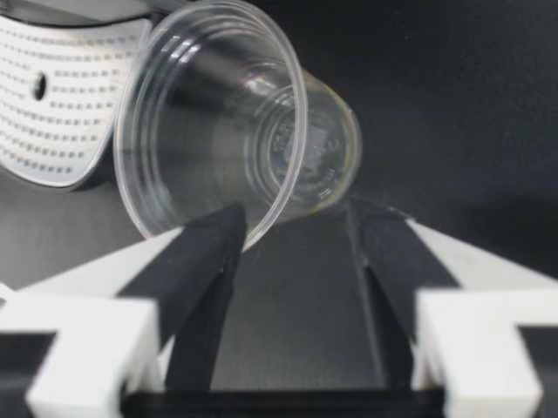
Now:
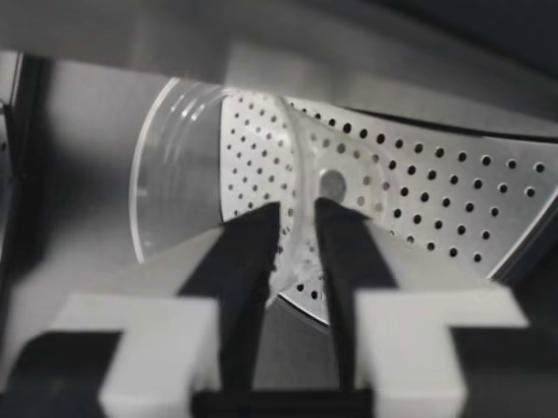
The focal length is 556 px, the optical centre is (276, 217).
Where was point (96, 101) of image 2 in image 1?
out of view
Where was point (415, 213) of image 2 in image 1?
[80, 87]
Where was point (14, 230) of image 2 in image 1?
out of view
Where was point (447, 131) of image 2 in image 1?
[91, 26]
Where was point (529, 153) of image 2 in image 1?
[127, 29]
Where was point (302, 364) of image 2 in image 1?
[53, 238]
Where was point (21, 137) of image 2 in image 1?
out of view
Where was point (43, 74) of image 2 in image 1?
out of view
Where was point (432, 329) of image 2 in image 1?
on the gripper
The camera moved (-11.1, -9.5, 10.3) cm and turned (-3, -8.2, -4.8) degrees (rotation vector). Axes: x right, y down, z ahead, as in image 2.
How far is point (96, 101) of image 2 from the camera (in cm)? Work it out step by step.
In image 1: out of view, so can't triangulate
Depth by eye ≈ 47.3 cm
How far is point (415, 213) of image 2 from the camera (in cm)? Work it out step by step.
In image 1: (80, 87)
Lens distortion: small
With the camera's turn undone = (80, 87) rotated by (3, 8.2, 4.8) degrees = (176, 49)
Shift in x = 176 − 415 = -239 px
Pixels from centre = 176 − 276 = -100 px
Depth = (focal length × move right − pixels from centre × move ahead) / shift = (556 × (-11.1) − (-100) × 10.3) / (-239) = (-6171.6 − (-1030)) / (-239) = -5141.6 / (-239) = 21.5 cm
